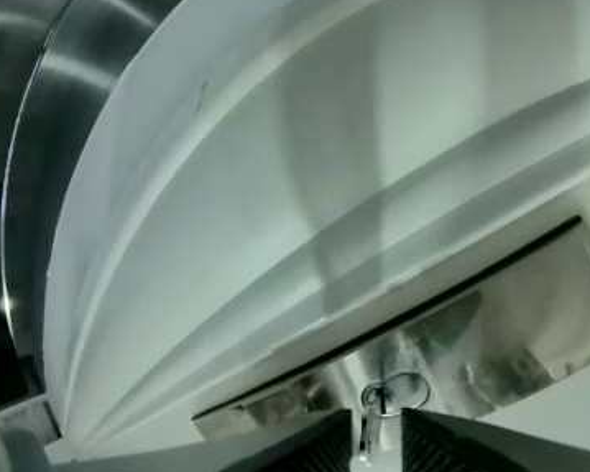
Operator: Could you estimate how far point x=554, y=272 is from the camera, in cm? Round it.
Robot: 7 centimetres.
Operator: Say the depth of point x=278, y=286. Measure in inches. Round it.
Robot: 4 inches.
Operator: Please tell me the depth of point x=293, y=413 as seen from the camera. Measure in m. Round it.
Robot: 0.14 metres.
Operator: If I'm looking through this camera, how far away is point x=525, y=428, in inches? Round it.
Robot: 3 inches.
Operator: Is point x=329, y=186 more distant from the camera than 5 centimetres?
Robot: Yes.
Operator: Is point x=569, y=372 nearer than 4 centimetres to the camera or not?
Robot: No.
